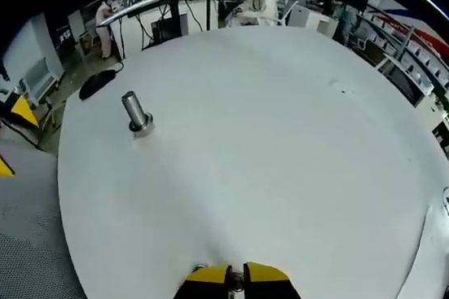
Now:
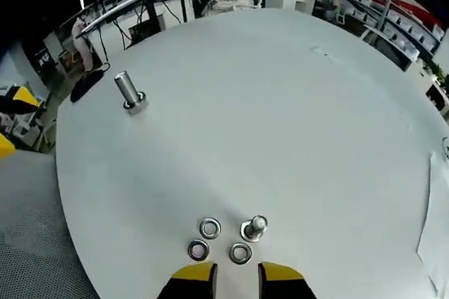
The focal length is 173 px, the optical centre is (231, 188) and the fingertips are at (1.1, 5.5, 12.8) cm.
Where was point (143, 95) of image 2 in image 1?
[150, 117]
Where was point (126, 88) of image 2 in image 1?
[133, 110]
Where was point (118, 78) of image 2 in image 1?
[125, 97]
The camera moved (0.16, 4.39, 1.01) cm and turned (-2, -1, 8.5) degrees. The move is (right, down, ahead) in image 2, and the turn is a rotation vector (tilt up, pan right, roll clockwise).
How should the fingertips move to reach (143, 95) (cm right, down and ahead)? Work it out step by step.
Match in image 1: (150, 117)
Lens distortion: too large to triangulate
Estimated depth ≈ 19.6 cm
Right of the camera ≈ -12.6 cm
Down from the camera ≈ -13.2 cm
From the fingertips = (right, down, depth) - fingertips = (-12.6, -13.2, 19.6) - (1.1, 5.5, 12.8) = (-13.7, -18.7, 6.8) cm
Would the fingertips close on that exact spot? no
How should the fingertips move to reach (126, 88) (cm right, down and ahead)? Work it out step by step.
Match in image 1: (133, 110)
Lens distortion: too large to triangulate
Estimated depth ≈ 16.6 cm
Right of the camera ≈ -13.6 cm
Down from the camera ≈ -13.0 cm
From the fingertips = (right, down, depth) - fingertips = (-13.6, -13.0, 16.6) - (1.1, 5.5, 12.8) = (-14.7, -18.5, 3.8) cm
Would the fingertips close on that exact spot? no
